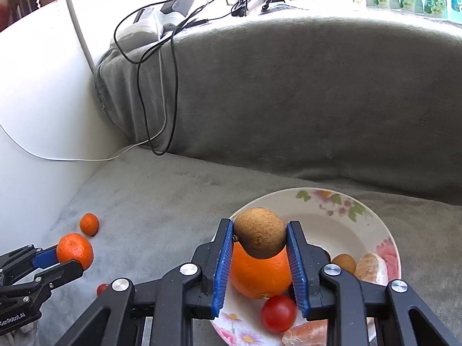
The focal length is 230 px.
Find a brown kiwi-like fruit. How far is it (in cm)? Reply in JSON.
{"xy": [260, 231], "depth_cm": 10.9}
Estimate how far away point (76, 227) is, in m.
0.301
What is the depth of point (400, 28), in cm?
14.5
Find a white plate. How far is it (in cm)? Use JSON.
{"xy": [336, 223], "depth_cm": 21.8}
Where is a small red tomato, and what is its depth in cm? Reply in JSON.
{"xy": [279, 311], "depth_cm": 15.4}
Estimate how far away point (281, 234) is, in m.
0.113
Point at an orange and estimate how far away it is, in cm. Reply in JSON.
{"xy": [256, 278], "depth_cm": 15.5}
